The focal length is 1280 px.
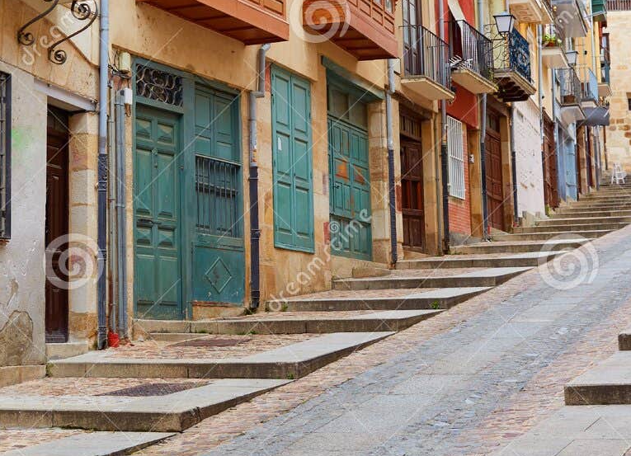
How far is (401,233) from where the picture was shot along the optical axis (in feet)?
71.0

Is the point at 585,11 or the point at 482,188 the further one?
the point at 585,11

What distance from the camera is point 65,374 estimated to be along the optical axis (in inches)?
461

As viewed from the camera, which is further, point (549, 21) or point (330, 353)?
point (549, 21)

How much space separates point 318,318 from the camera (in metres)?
14.3

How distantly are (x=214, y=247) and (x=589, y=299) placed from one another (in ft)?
14.2

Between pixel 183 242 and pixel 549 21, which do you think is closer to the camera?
pixel 183 242

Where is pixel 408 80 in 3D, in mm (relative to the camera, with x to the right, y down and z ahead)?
(1543, -2457, 21459)

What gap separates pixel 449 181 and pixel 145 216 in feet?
36.9

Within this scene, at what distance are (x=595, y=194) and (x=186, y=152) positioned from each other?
26.6m

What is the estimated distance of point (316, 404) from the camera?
982 centimetres

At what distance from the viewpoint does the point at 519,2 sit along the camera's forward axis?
102 ft

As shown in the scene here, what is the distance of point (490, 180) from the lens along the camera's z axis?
27359 mm

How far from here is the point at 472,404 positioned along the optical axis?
954 cm

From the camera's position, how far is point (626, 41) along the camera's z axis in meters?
56.0

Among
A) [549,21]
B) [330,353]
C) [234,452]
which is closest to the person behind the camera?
[234,452]

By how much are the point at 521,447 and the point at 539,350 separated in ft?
14.3

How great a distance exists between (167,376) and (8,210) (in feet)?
6.67

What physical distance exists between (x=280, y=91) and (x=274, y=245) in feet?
6.99

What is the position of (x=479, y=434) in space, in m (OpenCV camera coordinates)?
(1.05, 1.33, 8.53)

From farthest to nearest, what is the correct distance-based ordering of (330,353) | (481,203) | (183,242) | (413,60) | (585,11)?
(585,11)
(481,203)
(413,60)
(183,242)
(330,353)

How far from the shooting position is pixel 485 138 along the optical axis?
2705 cm

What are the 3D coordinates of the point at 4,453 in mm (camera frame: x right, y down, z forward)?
(-2021, 1472, 8293)
